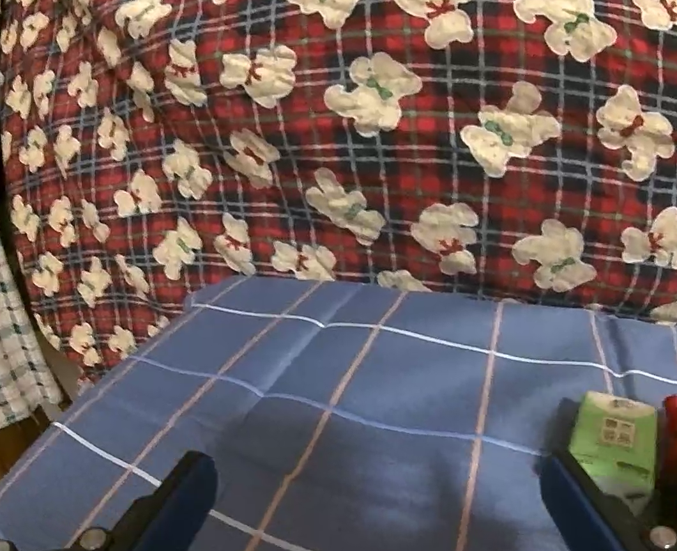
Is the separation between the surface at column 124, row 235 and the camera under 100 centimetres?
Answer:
Yes.
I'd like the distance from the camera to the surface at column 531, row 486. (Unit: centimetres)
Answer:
15.7 centimetres.
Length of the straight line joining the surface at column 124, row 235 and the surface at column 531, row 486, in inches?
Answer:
21.3 inches.
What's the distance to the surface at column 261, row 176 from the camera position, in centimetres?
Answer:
37.8 centimetres.
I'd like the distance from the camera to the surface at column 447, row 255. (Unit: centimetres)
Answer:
34.2 centimetres.
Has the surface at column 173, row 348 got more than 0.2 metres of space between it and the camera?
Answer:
Yes.
